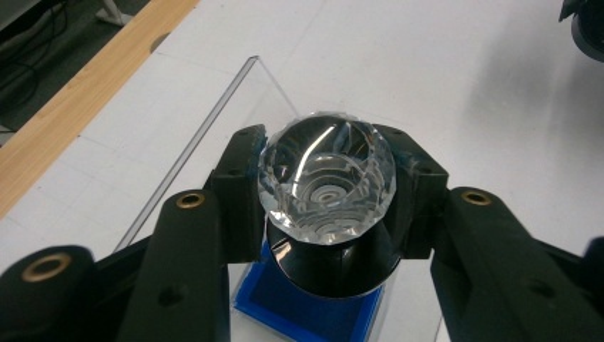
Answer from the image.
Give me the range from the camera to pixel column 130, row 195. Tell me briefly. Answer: 260mm, roughly.
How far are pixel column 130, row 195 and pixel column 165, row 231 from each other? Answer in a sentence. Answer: I'd say 225mm.
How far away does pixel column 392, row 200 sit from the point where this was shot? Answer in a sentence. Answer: The camera is 97mm from pixel column 392, row 200.
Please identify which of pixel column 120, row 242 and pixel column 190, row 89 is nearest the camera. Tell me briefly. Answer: pixel column 120, row 242
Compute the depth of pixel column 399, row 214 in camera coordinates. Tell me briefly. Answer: Somewhere near 93mm.
